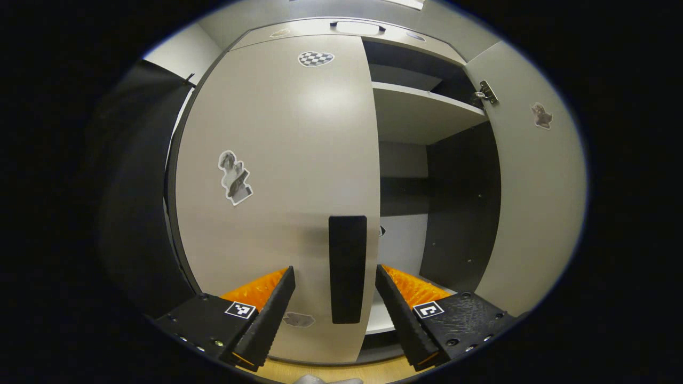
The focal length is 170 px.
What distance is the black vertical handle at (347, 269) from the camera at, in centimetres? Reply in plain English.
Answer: The scene depth at the black vertical handle at (347, 269) is 13.9cm.
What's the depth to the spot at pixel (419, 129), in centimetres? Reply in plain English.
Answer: The z-distance from the camera to the spot at pixel (419, 129) is 33.1cm.
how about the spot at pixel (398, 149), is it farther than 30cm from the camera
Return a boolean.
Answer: True
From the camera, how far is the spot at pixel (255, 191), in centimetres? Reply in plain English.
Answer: The spot at pixel (255, 191) appears at a camera distance of 16.2cm.
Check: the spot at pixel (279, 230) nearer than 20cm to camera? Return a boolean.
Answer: True
